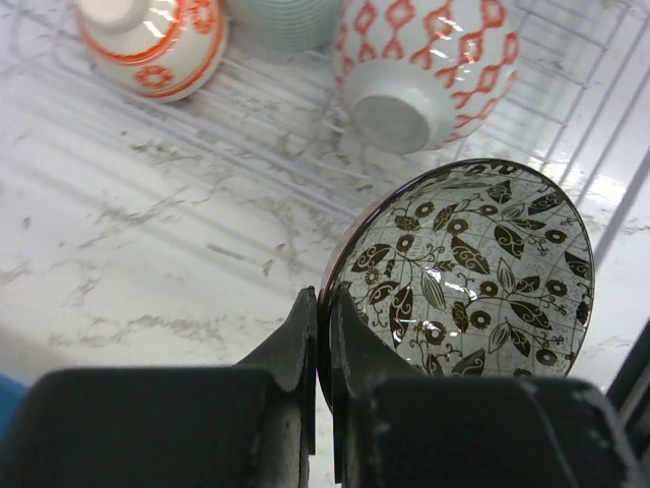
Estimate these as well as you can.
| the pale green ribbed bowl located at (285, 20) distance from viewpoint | 27.1 centimetres |
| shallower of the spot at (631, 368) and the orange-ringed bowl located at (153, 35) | The orange-ringed bowl located at (153, 35) |
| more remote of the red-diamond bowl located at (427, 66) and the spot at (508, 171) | The red-diamond bowl located at (427, 66) |
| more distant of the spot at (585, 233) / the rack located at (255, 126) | The rack located at (255, 126) |
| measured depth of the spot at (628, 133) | 31.1 centimetres |
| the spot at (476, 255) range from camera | 18.6 centimetres |
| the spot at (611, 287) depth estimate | 32.6 centimetres |
